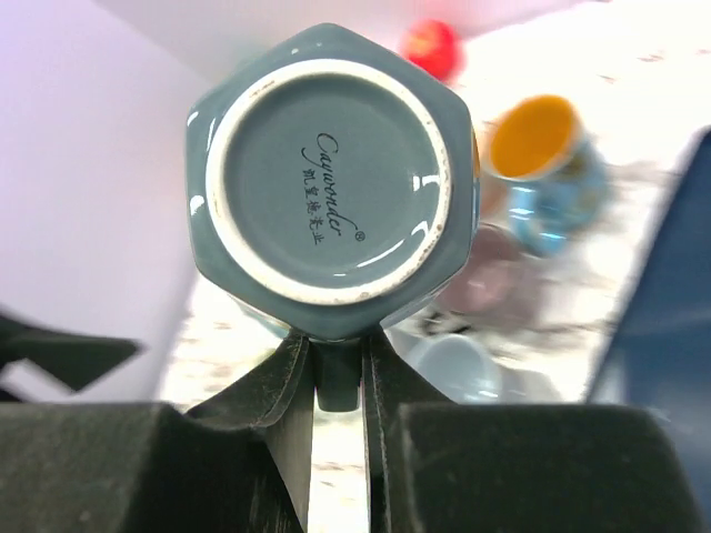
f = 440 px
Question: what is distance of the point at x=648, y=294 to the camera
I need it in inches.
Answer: Approximately 14.8 inches.

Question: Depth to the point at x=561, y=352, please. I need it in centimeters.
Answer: 41.0 centimeters, roughly.

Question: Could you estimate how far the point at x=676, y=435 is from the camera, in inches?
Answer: It's roughly 13.1 inches from the lens.

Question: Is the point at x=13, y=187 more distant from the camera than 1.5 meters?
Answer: No.

